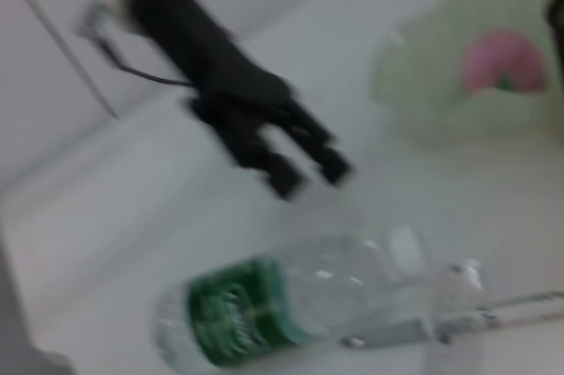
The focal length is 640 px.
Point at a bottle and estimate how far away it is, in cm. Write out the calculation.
Position in the image: (298, 294)
Opposite edges: (154, 339), (408, 259)
Apparent span = √((408 − 154)² + (339 − 259)²) = 266 px
Real span ≈ 17.4 cm
Depth = focal length × real span ÷ apparent span = 640 × 17.4 ÷ 266 = 41.9 cm
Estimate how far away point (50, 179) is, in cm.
84.9
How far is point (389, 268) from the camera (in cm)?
43.4
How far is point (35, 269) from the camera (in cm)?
65.9
